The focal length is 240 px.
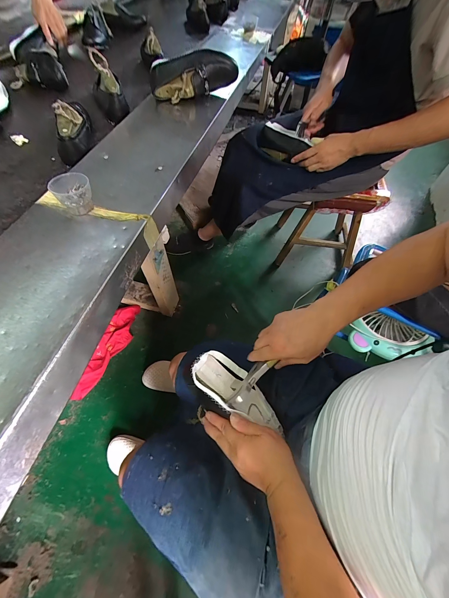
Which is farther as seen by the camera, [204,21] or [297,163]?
[204,21]

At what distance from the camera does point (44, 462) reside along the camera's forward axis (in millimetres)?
832

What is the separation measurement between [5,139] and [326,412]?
98.6 centimetres

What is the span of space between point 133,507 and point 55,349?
28.1 centimetres

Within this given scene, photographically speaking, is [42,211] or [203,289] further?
[203,289]

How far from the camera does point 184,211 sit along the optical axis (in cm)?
137.7

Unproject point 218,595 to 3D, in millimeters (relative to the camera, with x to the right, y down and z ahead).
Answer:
(-8, 386, 316)

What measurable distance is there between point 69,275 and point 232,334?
77.7 centimetres

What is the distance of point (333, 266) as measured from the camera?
50.14 inches

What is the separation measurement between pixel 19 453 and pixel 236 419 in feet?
0.892

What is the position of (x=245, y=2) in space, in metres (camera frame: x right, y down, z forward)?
(0.113, -1.622, 1.328)

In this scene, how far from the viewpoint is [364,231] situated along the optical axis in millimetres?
1441

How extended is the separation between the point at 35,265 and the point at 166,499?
16.28 inches

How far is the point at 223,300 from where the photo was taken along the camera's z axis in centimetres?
114.9

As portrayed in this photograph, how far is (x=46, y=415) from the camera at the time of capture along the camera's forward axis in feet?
0.991

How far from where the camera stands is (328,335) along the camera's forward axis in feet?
1.175

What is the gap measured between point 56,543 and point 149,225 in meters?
0.987

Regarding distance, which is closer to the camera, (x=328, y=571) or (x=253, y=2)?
(x=328, y=571)

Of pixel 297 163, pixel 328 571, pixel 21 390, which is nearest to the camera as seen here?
pixel 328 571

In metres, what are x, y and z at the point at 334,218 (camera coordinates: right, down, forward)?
(0.598, -0.440, 1.322)

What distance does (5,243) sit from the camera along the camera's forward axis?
410mm

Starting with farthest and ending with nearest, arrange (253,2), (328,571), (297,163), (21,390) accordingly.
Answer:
1. (253,2)
2. (297,163)
3. (21,390)
4. (328,571)

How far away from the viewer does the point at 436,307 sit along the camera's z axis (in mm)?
560
